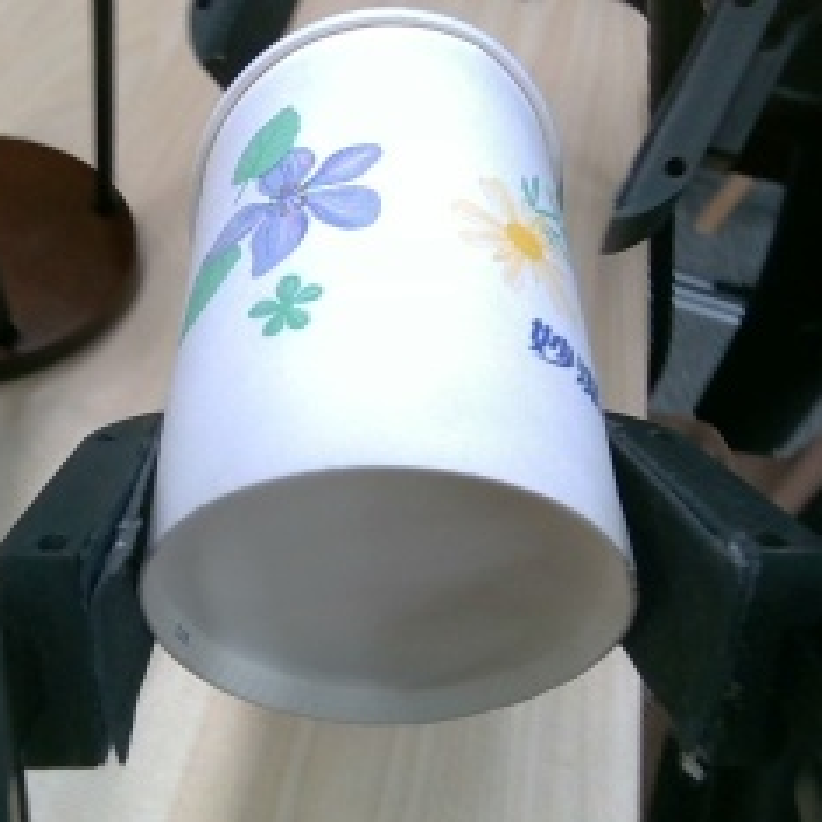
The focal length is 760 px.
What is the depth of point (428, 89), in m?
0.090
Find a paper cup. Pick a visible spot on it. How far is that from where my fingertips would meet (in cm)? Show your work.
Where the fingertips would meet: pixel (369, 470), depth ~ 11.4 cm
Paper cup: pixel (390, 582), depth ~ 7.4 cm
Forward = object depth - fingertip depth = 7.4 - 11.4 = -4.0 cm
Right of the fingertips ~ -0.1 cm
Down from the fingertips ~ 0.8 cm
Total distance = sqrt(forward**2 + right**2 + down**2) = sqrt((-4.0)**2 + (-0.1)**2 + 0.8**2) = 4.1 cm
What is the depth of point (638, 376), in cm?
26.8
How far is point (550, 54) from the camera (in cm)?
39.3
